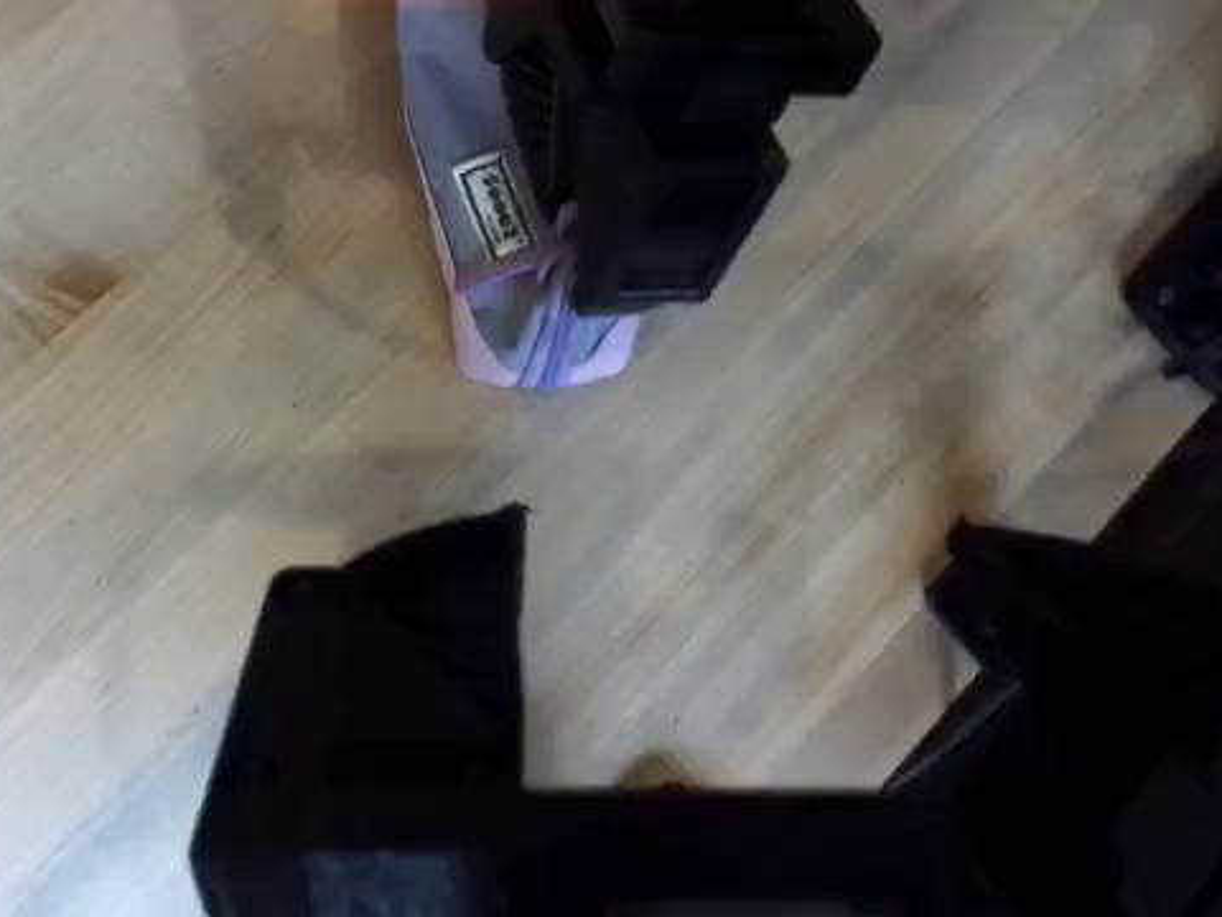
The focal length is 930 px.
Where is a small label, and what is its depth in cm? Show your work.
Pixel: (482, 177)
Opposite edges: (476, 159), (514, 254)
Span in pixels = √((514 − 476)² + (254 − 159)²) = 102 px
Real span ≈ 3.6 cm
Distance from the camera = focal length × real span ÷ span in pixels = 930 × 3.6 ÷ 102 = 32.8 cm
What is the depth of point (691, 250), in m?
0.249
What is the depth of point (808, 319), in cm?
39.7
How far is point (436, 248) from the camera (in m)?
0.370
